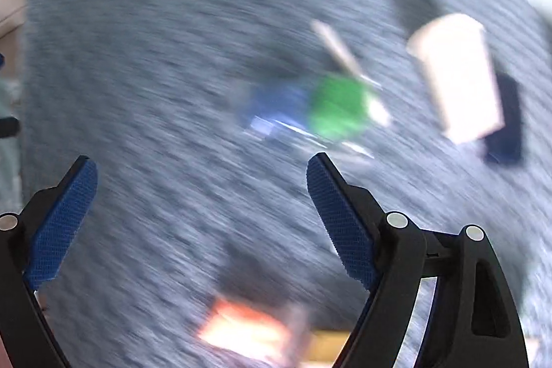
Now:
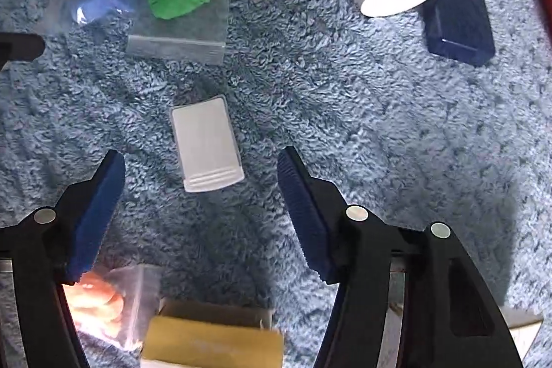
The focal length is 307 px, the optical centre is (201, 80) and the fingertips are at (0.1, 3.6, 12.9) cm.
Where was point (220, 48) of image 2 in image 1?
[359, 160]
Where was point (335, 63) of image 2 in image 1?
[426, 171]
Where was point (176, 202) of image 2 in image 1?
[326, 262]
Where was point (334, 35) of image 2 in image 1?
[427, 152]
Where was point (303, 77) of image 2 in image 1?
[406, 181]
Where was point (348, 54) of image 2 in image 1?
[434, 166]
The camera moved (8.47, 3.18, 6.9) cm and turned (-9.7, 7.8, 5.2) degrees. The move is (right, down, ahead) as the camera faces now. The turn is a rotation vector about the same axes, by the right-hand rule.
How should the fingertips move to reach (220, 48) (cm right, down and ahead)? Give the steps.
Match in image 1: (359, 160)
Lens distortion: too large to triangulate
Depth ≈ 16.1 cm
Right of the camera = (x − centre x) × depth / focal length = (220 − 201) × 16.1 / 307 = 1.0 cm
Down from the camera = (y − centre y) × depth / focal length = (48 − 80) × 16.1 / 307 = -1.7 cm
Offset = (right, down, depth) − fingertips = (1.0, -1.7, 16.1) − (0.1, 3.6, 12.9) = (0.9, -5.3, 3.2) cm
Between the fingers? no
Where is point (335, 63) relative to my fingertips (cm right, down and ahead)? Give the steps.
Match in image 1: (426, 171)
Lens distortion: too large to triangulate
Depth ≈ 15.0 cm
Right of the camera ≈ 7.0 cm
Down from the camera ≈ -0.9 cm
Offset = (right, down, depth) − fingertips = (7.0, -0.9, 15.0) − (0.1, 3.6, 12.9) = (6.9, -4.5, 2.1) cm
Between the fingers? no
